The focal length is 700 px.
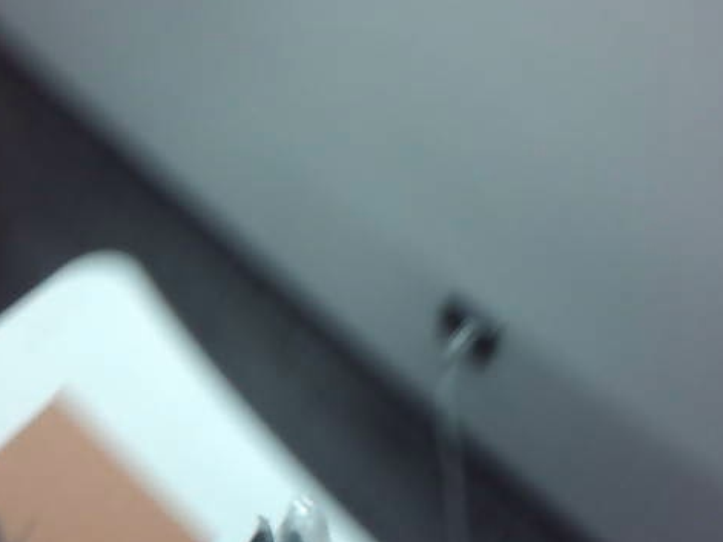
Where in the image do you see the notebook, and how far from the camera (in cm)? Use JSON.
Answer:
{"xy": [19, 539], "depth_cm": 48.2}

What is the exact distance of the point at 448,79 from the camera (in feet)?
2.174

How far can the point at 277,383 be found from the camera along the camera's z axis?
129.2 cm

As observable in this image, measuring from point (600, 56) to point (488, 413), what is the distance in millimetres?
657

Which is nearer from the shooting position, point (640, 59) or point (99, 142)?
point (640, 59)

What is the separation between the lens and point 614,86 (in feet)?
1.764

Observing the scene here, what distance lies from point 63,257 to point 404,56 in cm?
100.9

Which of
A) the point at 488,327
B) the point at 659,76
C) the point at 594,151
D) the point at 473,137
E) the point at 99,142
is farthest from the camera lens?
the point at 99,142

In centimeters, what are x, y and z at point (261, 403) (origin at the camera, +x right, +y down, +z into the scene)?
(-18.3, 24.2, 127.1)

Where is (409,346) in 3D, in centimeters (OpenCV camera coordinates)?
(7.6, 12.1, 112.4)

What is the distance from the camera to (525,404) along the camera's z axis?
965mm

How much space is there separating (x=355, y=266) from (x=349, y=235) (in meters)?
0.072

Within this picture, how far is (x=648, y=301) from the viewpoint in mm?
662

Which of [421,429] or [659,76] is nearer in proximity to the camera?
[659,76]

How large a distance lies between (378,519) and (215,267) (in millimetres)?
609

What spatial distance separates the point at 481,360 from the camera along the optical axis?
97.5cm

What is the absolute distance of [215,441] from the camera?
52.4 cm

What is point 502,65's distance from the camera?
605 mm
